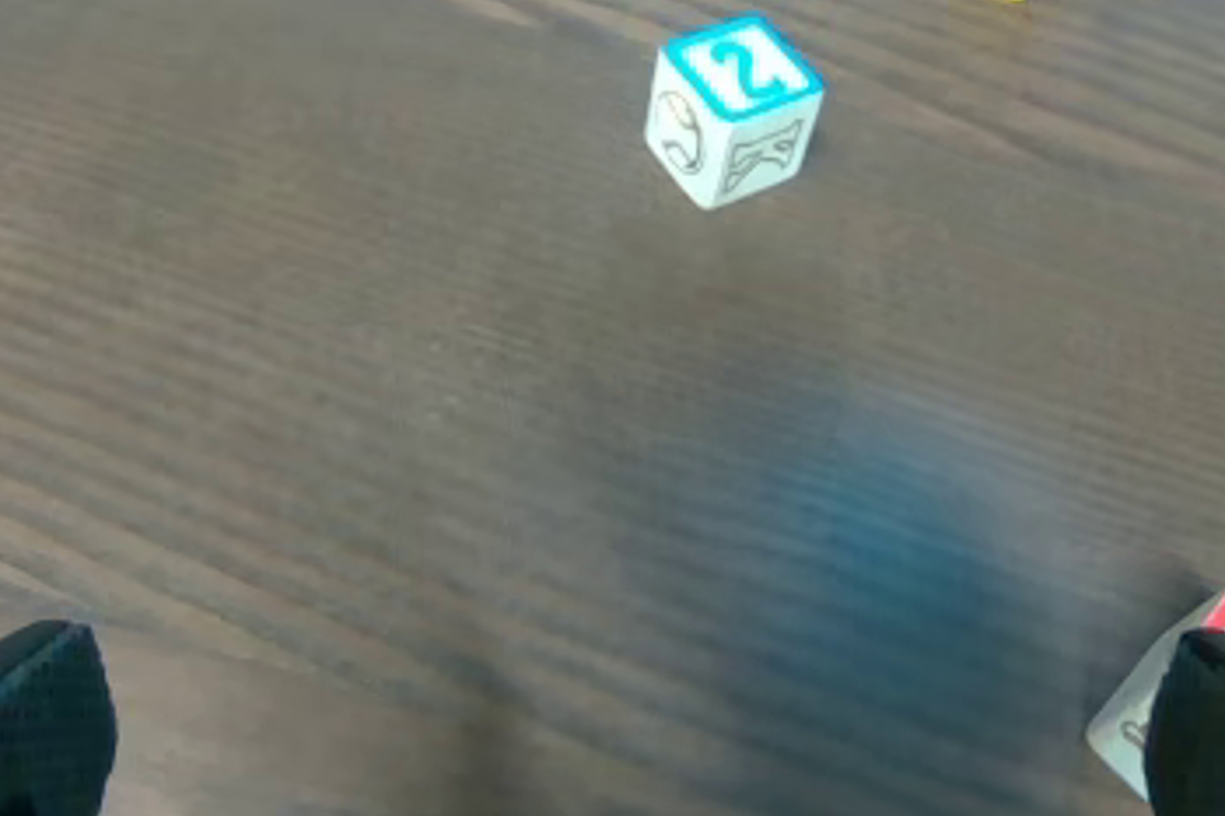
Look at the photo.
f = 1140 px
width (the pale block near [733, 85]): 4.3 centimeters
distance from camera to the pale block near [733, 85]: 26.0 centimeters
